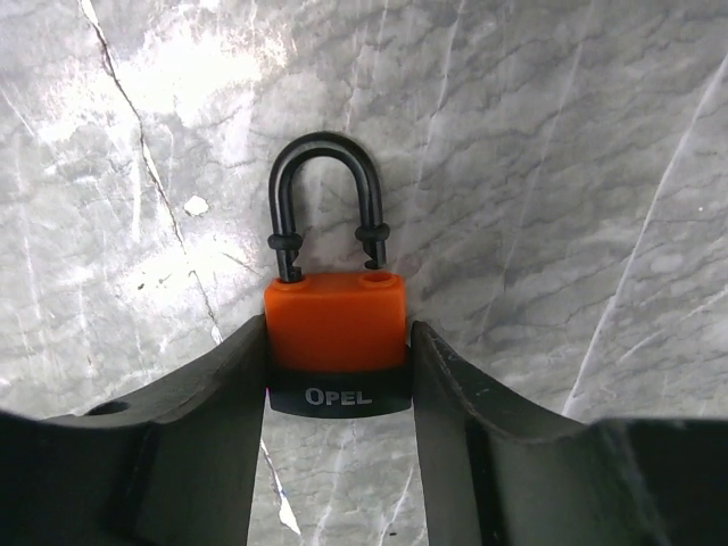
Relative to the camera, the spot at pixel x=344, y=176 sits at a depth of 13.3 centimetres.
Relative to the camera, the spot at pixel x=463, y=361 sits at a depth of 10.4 centimetres.
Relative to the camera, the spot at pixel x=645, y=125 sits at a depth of 12.7 centimetres.
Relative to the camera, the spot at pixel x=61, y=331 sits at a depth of 15.3 centimetres.
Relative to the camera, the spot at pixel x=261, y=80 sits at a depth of 12.1 centimetres.
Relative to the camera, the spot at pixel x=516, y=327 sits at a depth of 15.5 centimetres.
